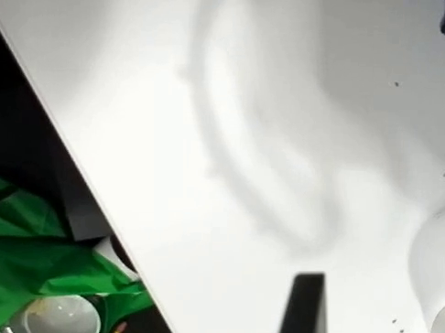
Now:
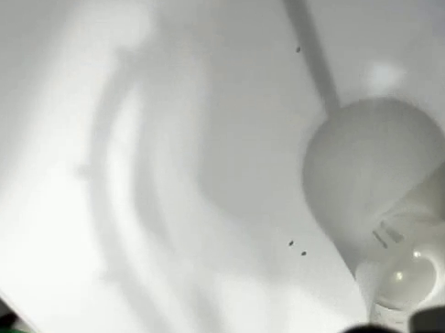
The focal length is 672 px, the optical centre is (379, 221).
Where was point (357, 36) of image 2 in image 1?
out of view
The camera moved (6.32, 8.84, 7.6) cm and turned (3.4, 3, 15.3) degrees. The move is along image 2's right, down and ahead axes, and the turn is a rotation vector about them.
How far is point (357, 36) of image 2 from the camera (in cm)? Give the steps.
Match in image 1: out of view, so can't triangulate
Depth by eye ≈ 39.8 cm
